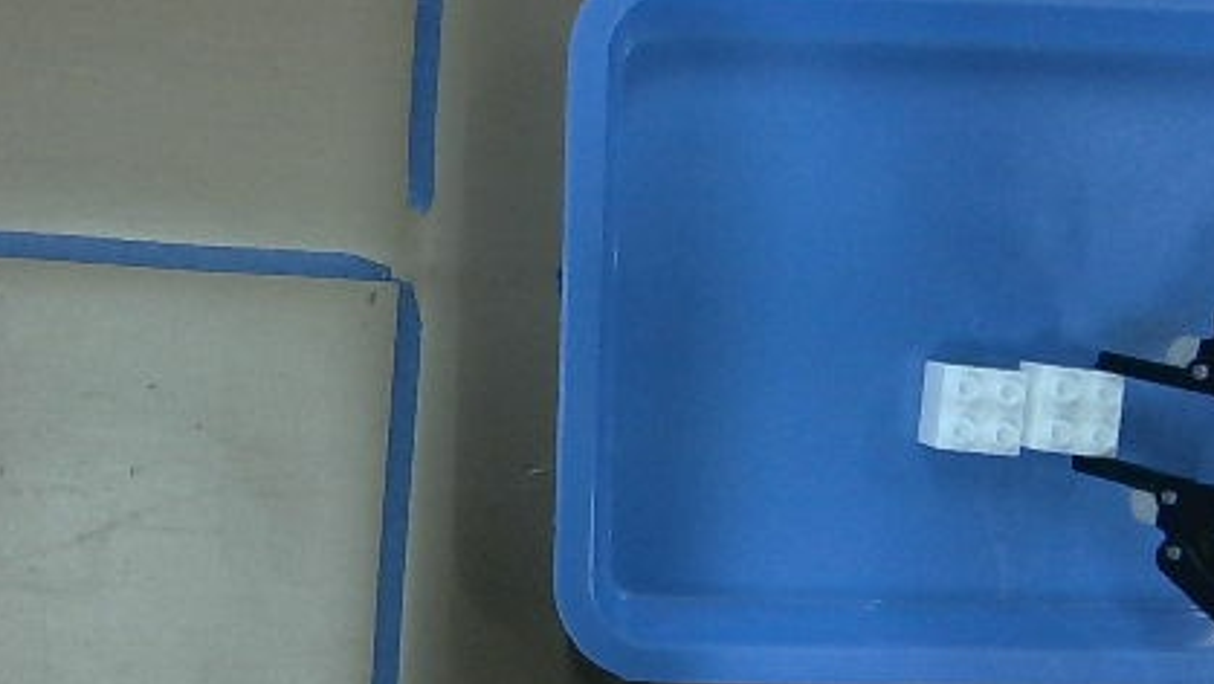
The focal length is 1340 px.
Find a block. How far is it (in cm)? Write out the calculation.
Position in the image: (972, 404)
Endpoints: (923, 404), (1024, 415)
Size in the image = √((1024 − 923)² + (415 − 404)²) = 102 px
Actual size ≈ 3.8 cm
Depth = focal length × actual size ÷ size in the image = 1340 × 3.8 ÷ 102 = 49.9 cm
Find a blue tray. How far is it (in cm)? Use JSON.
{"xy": [850, 172], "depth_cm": 51.9}
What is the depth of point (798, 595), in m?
0.523
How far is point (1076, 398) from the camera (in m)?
0.500
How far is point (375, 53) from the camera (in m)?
0.513
